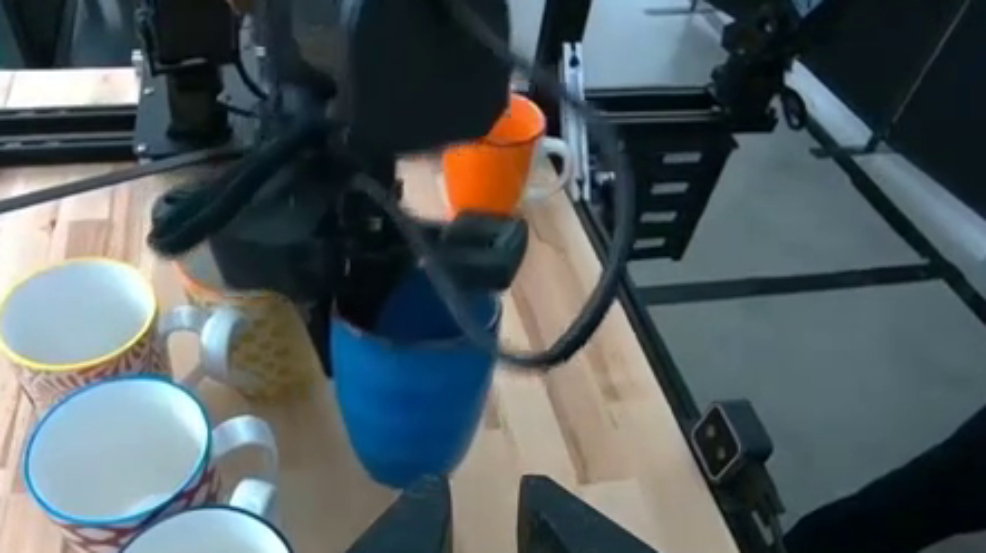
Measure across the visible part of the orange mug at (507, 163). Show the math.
Actual span ~ 11.0 cm
Edge pixels: (450, 209), (543, 135)
Span in pixels = sqrt((543 - 450)**2 + (209 - 135)**2) = 119 px
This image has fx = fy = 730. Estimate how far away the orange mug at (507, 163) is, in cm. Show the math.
Distance = focal length * actual span / span in pixels = 730 * 11.0 / 119 = 67.5 cm
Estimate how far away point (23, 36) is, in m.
1.693
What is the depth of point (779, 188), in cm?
235.0
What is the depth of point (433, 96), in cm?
24.0
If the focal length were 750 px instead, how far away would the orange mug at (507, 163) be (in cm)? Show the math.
Distance = focal length * actual span / span in pixels = 750 * 11.0 / 119 = 69.3 cm
